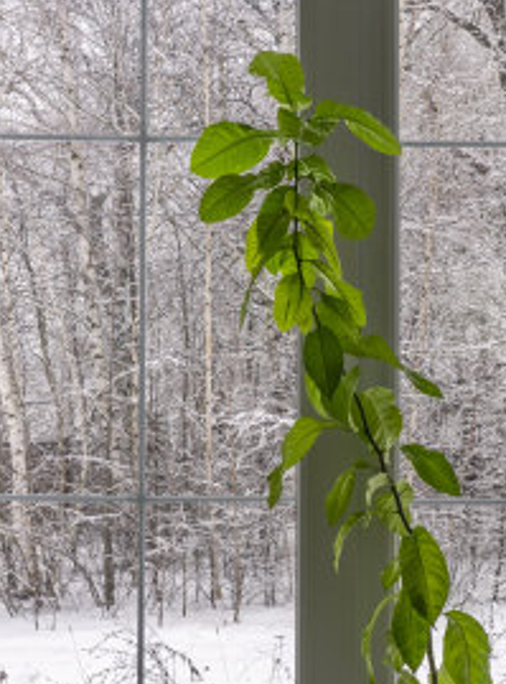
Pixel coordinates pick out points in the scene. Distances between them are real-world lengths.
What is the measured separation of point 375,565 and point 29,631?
17.2 inches

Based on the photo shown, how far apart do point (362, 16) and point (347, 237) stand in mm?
353

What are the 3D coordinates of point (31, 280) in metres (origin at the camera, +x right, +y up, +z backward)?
(-0.27, 0.08, -2.11)

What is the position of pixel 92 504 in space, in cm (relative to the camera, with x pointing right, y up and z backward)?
(-20, -20, -211)

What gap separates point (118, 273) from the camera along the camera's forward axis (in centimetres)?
210

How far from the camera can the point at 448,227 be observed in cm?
207

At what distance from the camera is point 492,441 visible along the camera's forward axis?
6.79ft

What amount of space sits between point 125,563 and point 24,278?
0.37 metres

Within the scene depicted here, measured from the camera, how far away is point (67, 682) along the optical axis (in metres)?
2.11

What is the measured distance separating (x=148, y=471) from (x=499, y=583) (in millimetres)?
455

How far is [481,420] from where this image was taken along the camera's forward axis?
6.79 feet

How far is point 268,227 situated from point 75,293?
1.28 feet

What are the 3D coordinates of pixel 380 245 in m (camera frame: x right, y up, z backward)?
(0.16, 0.12, -2.06)

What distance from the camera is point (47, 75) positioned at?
211 centimetres

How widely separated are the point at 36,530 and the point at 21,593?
8 cm

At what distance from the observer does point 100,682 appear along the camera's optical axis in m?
2.10

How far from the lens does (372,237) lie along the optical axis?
206 cm

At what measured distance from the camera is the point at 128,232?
6.89ft
